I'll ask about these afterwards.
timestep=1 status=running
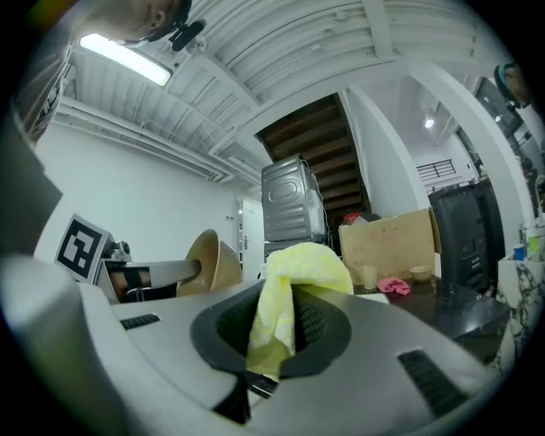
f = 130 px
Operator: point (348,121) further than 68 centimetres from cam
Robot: yes
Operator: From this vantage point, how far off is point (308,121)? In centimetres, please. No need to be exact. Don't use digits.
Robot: one hundred forty-seven centimetres
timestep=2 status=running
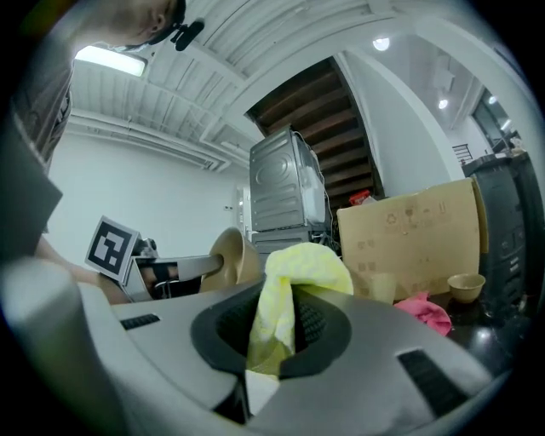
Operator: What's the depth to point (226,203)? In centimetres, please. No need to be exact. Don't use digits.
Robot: two hundred forty-nine centimetres
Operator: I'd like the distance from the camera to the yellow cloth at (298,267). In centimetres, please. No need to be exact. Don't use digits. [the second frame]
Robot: eight centimetres
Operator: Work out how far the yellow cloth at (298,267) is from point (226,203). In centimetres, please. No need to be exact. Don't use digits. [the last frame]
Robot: two hundred sixty-one centimetres
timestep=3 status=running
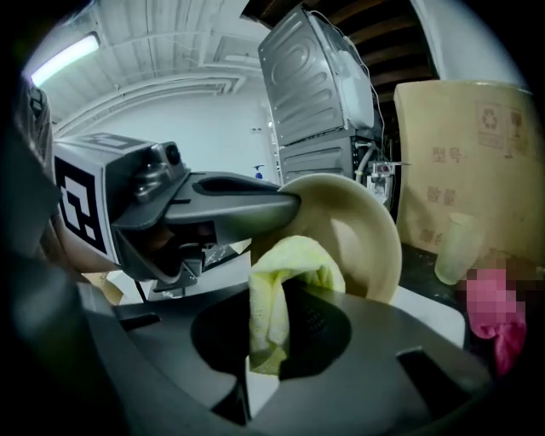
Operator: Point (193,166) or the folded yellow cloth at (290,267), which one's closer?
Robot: the folded yellow cloth at (290,267)
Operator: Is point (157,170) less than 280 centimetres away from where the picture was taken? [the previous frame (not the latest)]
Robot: yes
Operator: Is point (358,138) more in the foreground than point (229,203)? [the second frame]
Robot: yes
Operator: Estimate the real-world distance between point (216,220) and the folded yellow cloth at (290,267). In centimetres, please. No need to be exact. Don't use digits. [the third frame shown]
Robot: six centimetres
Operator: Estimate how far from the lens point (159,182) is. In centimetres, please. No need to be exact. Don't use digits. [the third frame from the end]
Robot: one hundred sixty centimetres
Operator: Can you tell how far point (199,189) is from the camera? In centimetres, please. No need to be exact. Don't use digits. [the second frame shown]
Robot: two hundred nine centimetres
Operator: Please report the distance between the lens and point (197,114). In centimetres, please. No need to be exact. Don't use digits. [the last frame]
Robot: one hundred fifty centimetres
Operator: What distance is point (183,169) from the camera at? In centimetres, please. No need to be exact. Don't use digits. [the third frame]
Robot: twelve centimetres
